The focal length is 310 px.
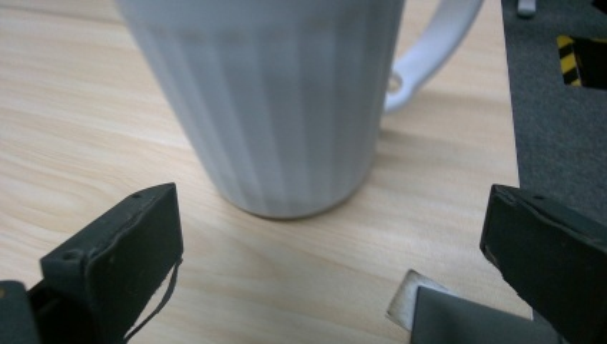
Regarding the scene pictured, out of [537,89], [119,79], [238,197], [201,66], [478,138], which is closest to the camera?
[201,66]

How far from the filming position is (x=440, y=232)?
131 millimetres

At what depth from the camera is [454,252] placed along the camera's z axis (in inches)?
4.94

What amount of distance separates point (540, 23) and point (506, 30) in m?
0.16

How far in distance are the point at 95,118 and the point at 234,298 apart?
14.9cm

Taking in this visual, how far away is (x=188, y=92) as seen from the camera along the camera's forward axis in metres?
0.09

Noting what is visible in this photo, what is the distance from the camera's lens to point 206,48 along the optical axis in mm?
73

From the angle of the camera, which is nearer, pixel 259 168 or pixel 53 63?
pixel 259 168

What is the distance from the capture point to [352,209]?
14.0 centimetres

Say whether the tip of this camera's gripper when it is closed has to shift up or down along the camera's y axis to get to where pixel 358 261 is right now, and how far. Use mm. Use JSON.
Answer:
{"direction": "down", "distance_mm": 30}

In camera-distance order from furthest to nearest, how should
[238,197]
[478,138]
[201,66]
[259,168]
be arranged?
[478,138]
[238,197]
[259,168]
[201,66]

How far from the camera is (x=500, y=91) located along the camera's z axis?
18.1 centimetres

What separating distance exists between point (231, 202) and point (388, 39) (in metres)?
0.10

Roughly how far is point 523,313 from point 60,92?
0.28 m

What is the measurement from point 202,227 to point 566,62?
1.54 m

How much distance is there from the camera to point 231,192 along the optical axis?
0.430ft

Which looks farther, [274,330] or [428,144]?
[428,144]

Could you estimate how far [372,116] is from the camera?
0.364ft

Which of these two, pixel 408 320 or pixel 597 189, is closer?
pixel 408 320

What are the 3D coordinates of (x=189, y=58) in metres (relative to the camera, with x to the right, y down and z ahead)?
(-0.028, -0.028, 0.077)

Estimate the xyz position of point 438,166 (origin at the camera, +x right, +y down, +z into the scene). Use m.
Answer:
(0.066, -0.002, 0.151)

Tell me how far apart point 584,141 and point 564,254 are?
119.1 centimetres

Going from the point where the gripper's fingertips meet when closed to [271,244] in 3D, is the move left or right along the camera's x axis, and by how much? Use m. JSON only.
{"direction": "left", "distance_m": 0.022}

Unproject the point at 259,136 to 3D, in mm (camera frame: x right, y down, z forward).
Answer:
(-13, -11, 96)

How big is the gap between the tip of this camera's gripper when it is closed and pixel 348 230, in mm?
31

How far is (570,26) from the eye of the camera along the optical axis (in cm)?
133.5

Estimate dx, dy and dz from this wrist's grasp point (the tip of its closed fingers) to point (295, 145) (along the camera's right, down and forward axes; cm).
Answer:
(-1.1, -1.5, -1.3)
